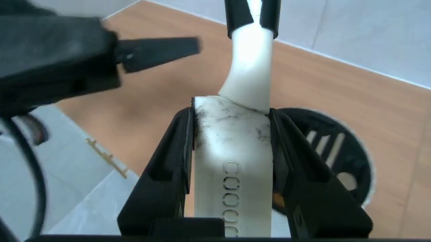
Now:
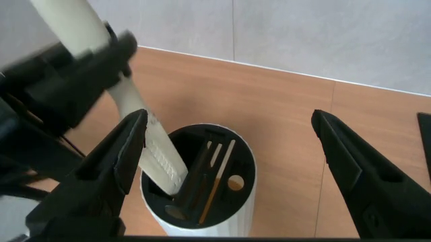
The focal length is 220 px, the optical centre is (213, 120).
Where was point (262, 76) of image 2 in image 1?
[343, 71]
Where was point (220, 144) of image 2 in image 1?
[326, 136]
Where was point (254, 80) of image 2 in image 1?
[333, 74]
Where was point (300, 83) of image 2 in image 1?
[389, 85]
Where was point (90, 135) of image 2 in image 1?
[155, 101]
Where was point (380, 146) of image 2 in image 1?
out of view
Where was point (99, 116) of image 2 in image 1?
[164, 84]
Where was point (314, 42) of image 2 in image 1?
[425, 40]
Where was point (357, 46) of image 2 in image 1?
out of view
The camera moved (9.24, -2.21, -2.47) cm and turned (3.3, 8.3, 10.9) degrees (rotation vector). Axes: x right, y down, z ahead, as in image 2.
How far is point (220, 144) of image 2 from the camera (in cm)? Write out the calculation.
In image 1: (326, 136)
Lens distortion: small
Without the rotation = (326, 136) rotated by (-3.3, -8.3, -10.9) degrees = (291, 130)
Shift in x = 291 - 220 = 71 px
Pixels from centre = 291 - 213 = 78 px
Depth = (focal length * move right - pixels from centre * move ahead) / shift = (220 * 9.24 - 78 * (-2.47)) / 71 = (2032.8 - (-192.66)) / 71 = 2225.46 / 71 = 31.3 cm
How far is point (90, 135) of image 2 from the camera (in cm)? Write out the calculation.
In image 1: (155, 101)
Lens distortion: small
Without the rotation = (155, 101) rotated by (-3.3, -8.3, -10.9) degrees = (118, 128)
Shift in x = 118 - 90 = 28 px
Pixels from centre = 118 - 213 = -95 px
Depth = (focal length * move right - pixels from centre * move ahead) / shift = (220 * 9.24 - (-95) * (-2.47)) / 28 = (2032.8 - 234.65) / 28 = 1798.15 / 28 = 64.2 cm
